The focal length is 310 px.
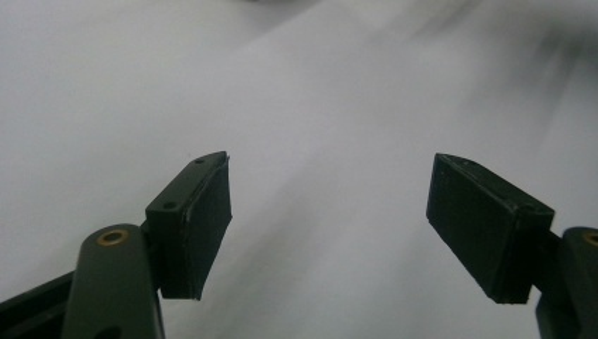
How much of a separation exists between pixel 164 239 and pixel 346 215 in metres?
0.115

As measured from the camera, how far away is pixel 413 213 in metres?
0.176

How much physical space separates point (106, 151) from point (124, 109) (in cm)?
3.0

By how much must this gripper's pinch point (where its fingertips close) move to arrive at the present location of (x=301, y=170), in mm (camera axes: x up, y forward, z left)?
(2, 66, 9)

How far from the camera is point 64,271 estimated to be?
0.430 ft

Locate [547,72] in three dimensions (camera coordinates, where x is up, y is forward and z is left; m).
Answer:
(0.088, 0.274, -0.225)

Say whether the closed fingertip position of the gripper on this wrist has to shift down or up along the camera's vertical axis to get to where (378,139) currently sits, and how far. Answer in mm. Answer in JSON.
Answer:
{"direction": "up", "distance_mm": 22}

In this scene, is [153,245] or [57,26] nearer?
[153,245]

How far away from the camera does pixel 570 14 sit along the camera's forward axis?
33.6 cm

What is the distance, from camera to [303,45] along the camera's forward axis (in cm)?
23.3

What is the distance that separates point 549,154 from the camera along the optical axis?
0.222 m

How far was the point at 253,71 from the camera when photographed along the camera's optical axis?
210 mm

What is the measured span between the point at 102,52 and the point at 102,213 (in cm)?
11.2

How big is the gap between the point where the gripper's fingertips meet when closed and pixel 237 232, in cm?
6.5

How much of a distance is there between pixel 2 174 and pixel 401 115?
22.9cm

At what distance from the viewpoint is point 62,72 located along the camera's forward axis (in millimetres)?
182

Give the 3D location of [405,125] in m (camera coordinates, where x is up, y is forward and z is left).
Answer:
(0.031, 0.210, -0.073)

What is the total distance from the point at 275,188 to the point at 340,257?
0.050m

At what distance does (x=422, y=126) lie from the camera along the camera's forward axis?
0.698 ft

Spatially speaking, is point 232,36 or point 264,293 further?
point 232,36

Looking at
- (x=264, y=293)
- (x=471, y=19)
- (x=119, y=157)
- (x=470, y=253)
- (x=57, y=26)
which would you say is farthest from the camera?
(x=471, y=19)

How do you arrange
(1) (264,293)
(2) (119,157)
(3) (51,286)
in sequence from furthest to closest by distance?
1. (2) (119,157)
2. (1) (264,293)
3. (3) (51,286)

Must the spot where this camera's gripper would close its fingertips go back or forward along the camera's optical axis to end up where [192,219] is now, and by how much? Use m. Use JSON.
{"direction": "back", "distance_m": 0.041}

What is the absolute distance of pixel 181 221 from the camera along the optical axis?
6.7cm

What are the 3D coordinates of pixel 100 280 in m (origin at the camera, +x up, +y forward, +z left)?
(-0.020, 0.055, 0.036)

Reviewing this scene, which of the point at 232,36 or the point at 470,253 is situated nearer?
the point at 470,253

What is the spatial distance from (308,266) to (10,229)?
0.444 ft
